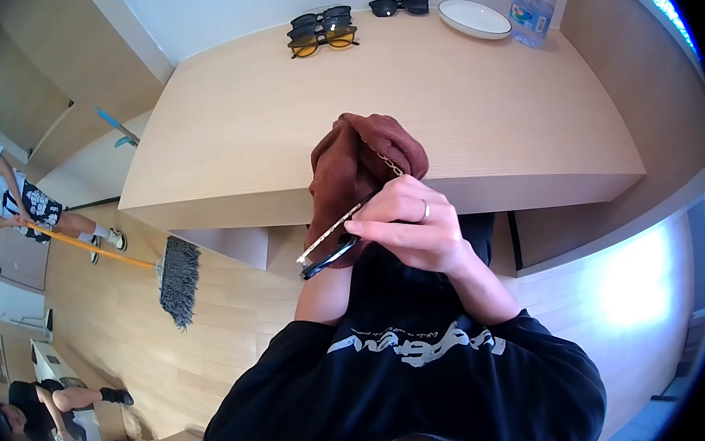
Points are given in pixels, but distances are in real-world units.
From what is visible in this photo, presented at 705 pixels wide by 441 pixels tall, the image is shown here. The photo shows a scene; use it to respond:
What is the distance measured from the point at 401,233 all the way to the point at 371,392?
14.8cm

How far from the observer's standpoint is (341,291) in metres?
0.348

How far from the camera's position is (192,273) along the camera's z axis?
1101 mm

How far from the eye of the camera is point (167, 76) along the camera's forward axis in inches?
20.05

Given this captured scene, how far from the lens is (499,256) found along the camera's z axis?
3.311 ft

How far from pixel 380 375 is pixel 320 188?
0.206 metres

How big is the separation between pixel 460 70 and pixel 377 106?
0.189 meters

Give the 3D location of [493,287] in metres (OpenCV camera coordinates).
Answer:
(0.187, 0.089, 0.299)

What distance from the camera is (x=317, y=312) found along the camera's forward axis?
35.3 cm

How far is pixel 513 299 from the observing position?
0.322m

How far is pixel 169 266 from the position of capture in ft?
3.594

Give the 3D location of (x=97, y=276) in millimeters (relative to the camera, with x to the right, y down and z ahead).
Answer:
(-1785, 434, 1118)

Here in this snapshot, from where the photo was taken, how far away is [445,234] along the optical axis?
195 mm

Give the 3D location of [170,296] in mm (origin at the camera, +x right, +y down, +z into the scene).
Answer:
(-916, 403, 1039)

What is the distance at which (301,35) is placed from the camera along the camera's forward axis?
0.454 m

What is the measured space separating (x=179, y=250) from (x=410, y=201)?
1345 mm

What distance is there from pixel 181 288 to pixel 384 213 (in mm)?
1279
